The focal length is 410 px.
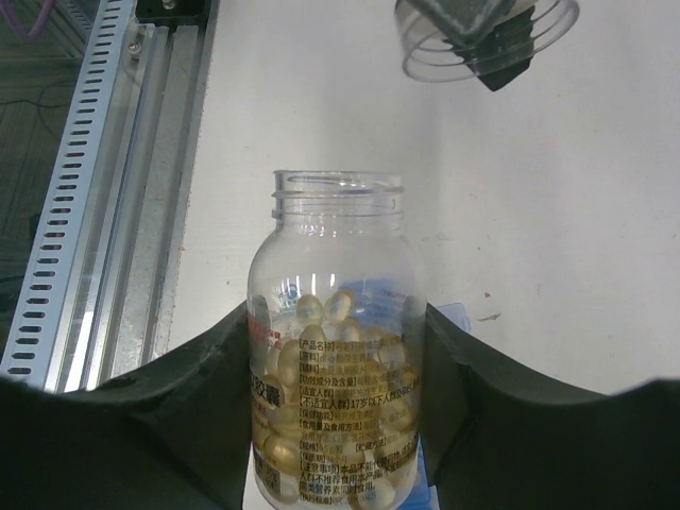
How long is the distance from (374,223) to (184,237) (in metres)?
0.261

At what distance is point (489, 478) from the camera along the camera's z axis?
0.232ft

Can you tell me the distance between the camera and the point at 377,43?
373 mm

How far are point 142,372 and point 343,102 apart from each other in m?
0.317

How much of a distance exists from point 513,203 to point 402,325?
0.819 feet

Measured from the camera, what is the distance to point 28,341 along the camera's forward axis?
1.022ft

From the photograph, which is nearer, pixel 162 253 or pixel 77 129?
pixel 162 253

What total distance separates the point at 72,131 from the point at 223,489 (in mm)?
388

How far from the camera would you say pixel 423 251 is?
310 millimetres

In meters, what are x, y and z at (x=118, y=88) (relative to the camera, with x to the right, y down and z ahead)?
(-0.207, -0.157, 0.380)

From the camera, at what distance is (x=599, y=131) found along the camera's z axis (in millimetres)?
331

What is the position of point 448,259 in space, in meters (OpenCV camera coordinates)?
(0.079, 0.001, 0.306)

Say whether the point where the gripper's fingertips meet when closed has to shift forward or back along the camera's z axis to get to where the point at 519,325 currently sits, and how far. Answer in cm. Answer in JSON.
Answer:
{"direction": "forward", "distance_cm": 13.9}

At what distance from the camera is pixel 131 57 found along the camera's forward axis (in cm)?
39.1

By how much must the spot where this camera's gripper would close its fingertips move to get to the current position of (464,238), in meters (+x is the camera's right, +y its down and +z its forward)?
(0.094, -0.032, 0.161)

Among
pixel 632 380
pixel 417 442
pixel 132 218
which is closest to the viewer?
pixel 417 442

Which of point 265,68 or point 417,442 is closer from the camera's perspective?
point 417,442

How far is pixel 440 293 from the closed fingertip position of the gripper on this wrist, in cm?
16.6

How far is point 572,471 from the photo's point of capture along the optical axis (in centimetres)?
5.1

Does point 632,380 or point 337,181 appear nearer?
point 337,181

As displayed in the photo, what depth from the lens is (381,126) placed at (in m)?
0.345

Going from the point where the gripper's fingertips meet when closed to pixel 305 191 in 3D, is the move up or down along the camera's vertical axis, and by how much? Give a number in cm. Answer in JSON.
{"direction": "up", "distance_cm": 3.3}

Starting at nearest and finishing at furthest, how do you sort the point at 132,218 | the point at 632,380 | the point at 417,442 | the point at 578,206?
1. the point at 417,442
2. the point at 632,380
3. the point at 578,206
4. the point at 132,218

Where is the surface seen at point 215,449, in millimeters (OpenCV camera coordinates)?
(-27, 41, 88)

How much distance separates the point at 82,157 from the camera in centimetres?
36.0

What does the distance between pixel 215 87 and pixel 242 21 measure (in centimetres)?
7.8

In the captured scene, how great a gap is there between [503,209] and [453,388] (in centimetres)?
25.4
